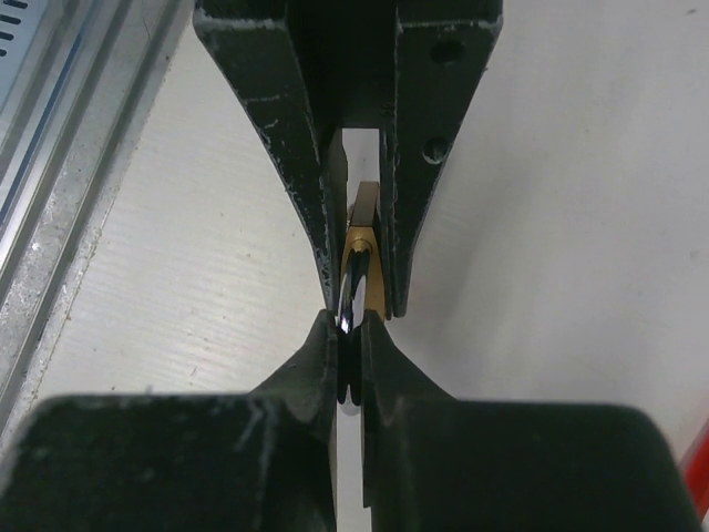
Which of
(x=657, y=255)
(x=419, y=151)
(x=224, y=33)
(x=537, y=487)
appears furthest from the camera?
(x=657, y=255)

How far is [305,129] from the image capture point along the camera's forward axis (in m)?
0.115

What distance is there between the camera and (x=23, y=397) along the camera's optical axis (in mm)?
232

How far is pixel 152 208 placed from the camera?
0.776 feet

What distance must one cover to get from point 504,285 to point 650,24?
0.514 feet

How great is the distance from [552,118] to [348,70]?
0.479 feet

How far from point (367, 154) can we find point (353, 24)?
0.399 ft

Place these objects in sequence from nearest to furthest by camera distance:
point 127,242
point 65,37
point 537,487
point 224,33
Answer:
point 537,487 < point 224,33 < point 127,242 < point 65,37

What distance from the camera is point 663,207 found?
0.209 m

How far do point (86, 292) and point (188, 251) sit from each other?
2.43 inches

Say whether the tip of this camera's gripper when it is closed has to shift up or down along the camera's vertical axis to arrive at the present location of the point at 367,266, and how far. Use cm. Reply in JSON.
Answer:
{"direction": "up", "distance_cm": 1.8}

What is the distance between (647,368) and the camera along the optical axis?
20.0 cm

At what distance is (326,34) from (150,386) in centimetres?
19.4

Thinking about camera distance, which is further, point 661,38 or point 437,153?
point 661,38

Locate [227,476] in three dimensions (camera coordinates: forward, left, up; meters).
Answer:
(0.031, 0.009, -0.015)

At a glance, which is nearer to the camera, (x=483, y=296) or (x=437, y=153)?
(x=437, y=153)

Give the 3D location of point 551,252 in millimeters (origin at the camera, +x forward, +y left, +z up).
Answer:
(212, -96, 8)

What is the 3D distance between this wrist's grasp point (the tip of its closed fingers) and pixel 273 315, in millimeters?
83

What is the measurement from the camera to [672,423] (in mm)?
196

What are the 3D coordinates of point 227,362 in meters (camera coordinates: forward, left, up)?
(0.221, 0.066, -0.048)

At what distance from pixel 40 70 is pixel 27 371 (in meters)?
0.179

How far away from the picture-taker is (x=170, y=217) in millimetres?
235

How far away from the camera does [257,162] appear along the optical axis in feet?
0.767

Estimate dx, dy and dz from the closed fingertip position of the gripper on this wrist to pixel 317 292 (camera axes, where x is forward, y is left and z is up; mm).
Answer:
(72, 18, 6)

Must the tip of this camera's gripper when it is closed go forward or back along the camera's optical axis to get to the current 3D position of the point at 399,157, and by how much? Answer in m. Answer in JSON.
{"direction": "back", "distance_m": 0.031}

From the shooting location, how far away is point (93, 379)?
227 millimetres

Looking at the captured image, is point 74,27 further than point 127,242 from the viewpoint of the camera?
Yes
